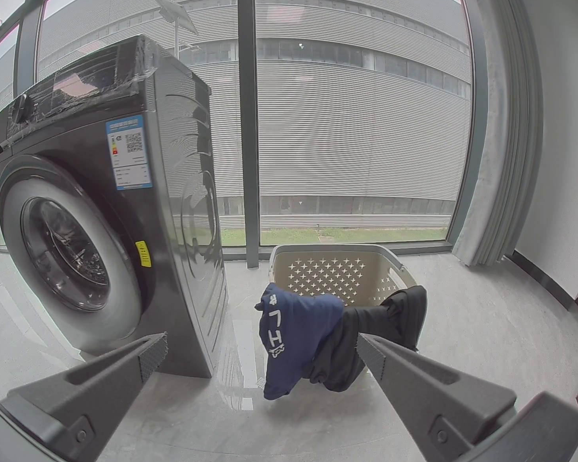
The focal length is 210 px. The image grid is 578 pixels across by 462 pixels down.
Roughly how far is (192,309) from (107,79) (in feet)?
1.498

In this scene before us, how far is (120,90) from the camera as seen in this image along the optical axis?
0.186m

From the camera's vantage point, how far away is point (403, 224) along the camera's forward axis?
132.8cm

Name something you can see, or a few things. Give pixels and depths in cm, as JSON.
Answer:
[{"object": "black garment", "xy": [383, 325], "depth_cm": 43.5}, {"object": "blue garment", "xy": [292, 337], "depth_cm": 40.8}, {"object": "cream laundry basket", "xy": [339, 274], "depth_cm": 69.6}]

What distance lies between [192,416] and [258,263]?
783mm

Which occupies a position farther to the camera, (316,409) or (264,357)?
(264,357)

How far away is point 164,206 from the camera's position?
29.0 cm

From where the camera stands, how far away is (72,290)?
35.3 cm

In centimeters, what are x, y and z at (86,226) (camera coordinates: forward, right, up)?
(24.4, -33.6, 0.9)

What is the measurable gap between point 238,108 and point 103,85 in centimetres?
77.5

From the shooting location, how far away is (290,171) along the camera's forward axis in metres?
1.076

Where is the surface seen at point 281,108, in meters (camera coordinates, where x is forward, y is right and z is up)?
(0.933, -0.023, 0.609)

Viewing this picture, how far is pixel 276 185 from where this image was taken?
3.603ft

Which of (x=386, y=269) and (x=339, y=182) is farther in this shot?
(x=339, y=182)

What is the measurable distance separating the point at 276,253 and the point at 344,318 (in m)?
0.276

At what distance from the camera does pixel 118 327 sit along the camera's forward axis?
33.5cm

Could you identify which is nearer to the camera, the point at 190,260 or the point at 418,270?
the point at 190,260

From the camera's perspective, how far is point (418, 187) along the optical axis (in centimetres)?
122.6
